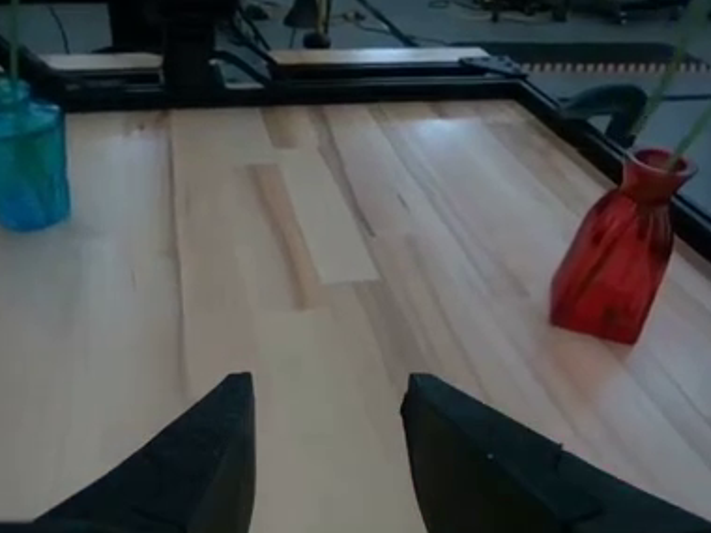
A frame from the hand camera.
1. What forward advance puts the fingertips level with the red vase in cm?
Roughly 24.8 centimetres
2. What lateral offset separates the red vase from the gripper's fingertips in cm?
Right: 18.6 centimetres
